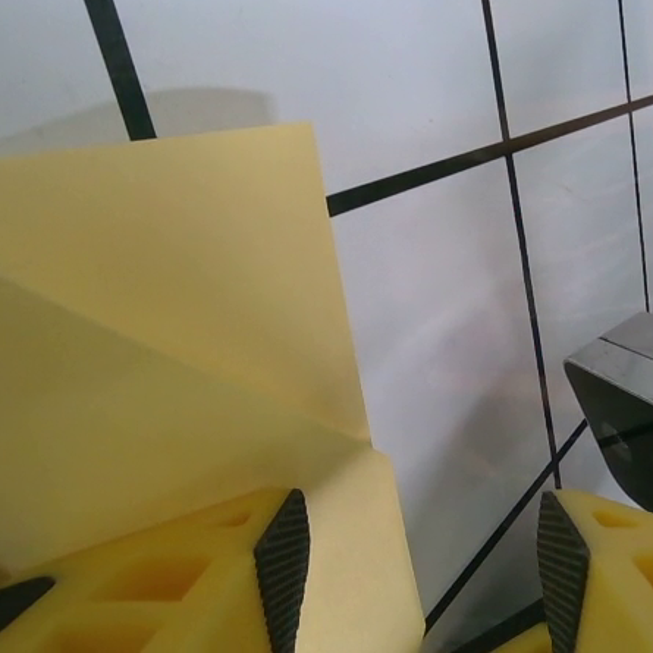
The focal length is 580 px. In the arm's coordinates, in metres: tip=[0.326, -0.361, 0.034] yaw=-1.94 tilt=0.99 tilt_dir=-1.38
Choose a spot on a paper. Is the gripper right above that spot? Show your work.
Paper: at (140, 330)
Spot straight below the gripper: (326, 487)
Error right in the image ~ -0.035 m
Error up in the image ~ 0.030 m
Image right, in the arm's axes = (cos(yaw), sin(yaw)) = (cos(-1.94), sin(-1.94)) = (-0.361, -0.933)
Image up, in the arm's axes = (-sin(yaw), cos(yaw)) = (0.933, -0.361)
Move = error right * image right + error up * image up = -0.035 * (-0.361, -0.933) + 0.030 * (0.933, -0.361) = (0.041, 0.022) m
New position = tip + move = (0.326, -0.361) + (0.041, 0.022) = (0.367, -0.339) m
Distance to move = sqrt(0.041**2 + 0.022**2) = 0.047 m
Lined up (within 0.02 m)? 0.047 >= 0.02, so no
